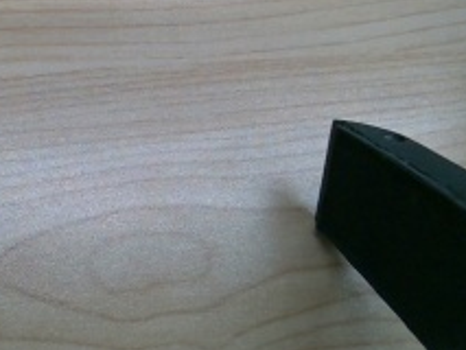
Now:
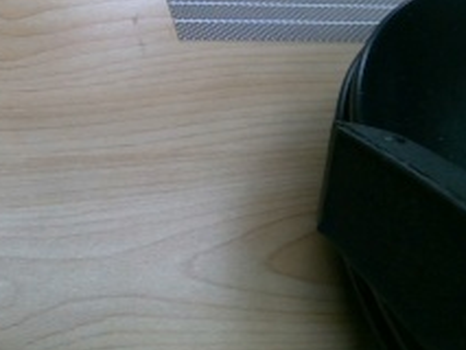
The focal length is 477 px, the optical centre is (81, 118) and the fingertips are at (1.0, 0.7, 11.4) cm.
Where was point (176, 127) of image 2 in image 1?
[400, 18]
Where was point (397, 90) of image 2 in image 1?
out of view
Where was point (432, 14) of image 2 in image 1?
out of view
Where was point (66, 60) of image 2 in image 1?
out of view
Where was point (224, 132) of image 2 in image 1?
out of view
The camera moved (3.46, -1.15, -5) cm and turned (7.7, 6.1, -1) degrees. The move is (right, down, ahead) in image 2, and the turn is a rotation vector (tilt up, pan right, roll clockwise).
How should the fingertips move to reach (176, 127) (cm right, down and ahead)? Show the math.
In image 1: (400, 18)
Lens distortion: small
With the camera's turn undone = (400, 18) rotated by (-7.7, -6.1, 1) degrees = (327, 92)
Disparity in x = 327 − 176 = 151 px
Pixels from centre = 327 − 81 = 246 px
Depth = (focal length × move right − pixels from centre × move ahead) ÷ disparity = (477 × 3.46 − 246 × (-5)) ÷ 151 = (1650.42 − (-1230)) ÷ 151 = 2880.42 ÷ 151 = 19.1 cm
Right of the camera = (x − centre x) × depth ÷ focal length = (176 − 81) × 19.1 ÷ 477 = 3.8 cm
Down from the camera = (y − centre y) × depth ÷ focal length = (127 − 118) × 19.1 ÷ 477 = 0.4 cm
Offset = (right, down, depth) − fingertips = (3.8, 0.4, 19.1) − (1.0, 0.7, 11.4) = (2.8, -0.3, 7.7) cm
Is that point where the fingertips would close? no
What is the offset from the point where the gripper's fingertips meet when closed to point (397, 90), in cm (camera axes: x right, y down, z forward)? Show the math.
In image 1: out of view, so can't triangulate
Estimated depth ≈ 17.4 cm
Right of the camera ≈ 11.7 cm
Down from the camera ≈ -1.0 cm
Offset = (right, down, depth) − fingertips = (11.7, -1.0, 17.4) − (1.0, 0.7, 11.4) = (10.7, -1.7, 6.0) cm
Is that point where the fingertips would close? no
